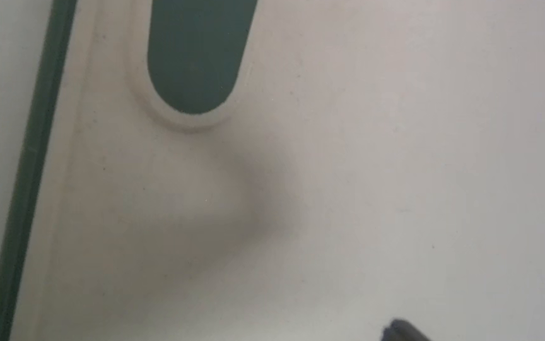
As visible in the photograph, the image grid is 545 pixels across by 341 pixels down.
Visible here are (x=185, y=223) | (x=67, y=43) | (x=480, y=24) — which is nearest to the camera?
(x=67, y=43)

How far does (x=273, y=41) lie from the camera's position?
0.384 feet

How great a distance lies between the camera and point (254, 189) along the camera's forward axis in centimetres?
11.9

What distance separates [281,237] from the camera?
4.96 inches

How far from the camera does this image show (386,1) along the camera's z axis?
5.41 inches

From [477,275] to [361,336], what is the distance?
0.171 ft

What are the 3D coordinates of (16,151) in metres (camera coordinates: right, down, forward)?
(-0.059, -0.003, 0.088)

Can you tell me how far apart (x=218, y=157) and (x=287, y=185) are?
0.91 inches

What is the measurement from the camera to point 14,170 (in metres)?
0.088

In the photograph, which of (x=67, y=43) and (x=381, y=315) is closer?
(x=67, y=43)

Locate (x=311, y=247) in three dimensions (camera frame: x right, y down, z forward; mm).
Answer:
(10, 20, 132)

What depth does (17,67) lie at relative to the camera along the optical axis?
8.5 centimetres

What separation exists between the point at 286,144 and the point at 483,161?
8.1 centimetres

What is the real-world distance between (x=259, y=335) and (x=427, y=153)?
77 millimetres

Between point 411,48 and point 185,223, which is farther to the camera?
point 411,48

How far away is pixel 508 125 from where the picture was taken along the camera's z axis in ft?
0.569

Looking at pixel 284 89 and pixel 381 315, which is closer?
pixel 284 89

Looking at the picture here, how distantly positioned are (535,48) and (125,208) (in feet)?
0.533

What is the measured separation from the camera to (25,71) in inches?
3.40

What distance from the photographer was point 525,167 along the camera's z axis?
18.1cm

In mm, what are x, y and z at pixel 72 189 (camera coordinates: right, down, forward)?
(-47, 4, 93)

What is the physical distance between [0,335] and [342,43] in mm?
114

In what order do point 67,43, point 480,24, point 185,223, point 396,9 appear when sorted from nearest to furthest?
point 67,43 → point 185,223 → point 396,9 → point 480,24
